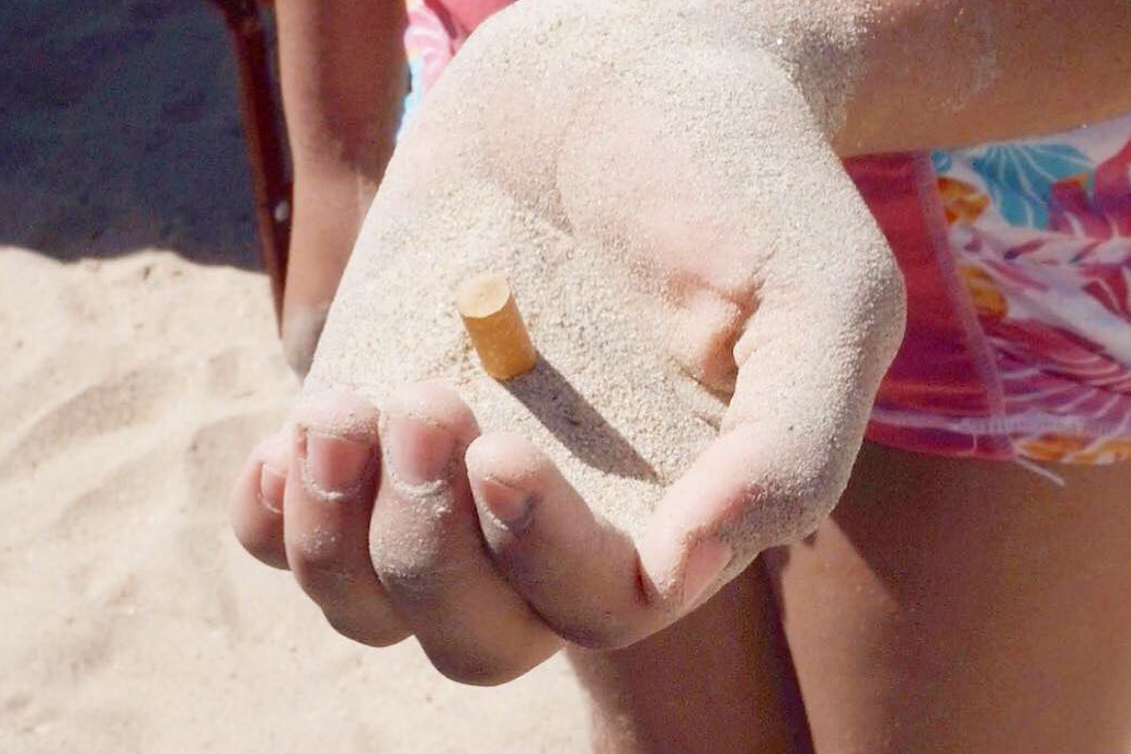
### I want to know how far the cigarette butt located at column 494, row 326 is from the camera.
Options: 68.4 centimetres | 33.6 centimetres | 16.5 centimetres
33.6 centimetres

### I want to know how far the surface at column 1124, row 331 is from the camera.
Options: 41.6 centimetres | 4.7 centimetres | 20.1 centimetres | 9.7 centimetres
41.6 centimetres

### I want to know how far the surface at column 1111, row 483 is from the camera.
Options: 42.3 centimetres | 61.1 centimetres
42.3 centimetres

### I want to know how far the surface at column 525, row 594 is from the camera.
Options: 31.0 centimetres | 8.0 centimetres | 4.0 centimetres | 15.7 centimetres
31.0 centimetres

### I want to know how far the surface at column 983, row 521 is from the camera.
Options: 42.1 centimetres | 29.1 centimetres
42.1 centimetres

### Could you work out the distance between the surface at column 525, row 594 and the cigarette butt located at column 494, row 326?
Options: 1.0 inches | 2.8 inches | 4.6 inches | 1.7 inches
1.7 inches

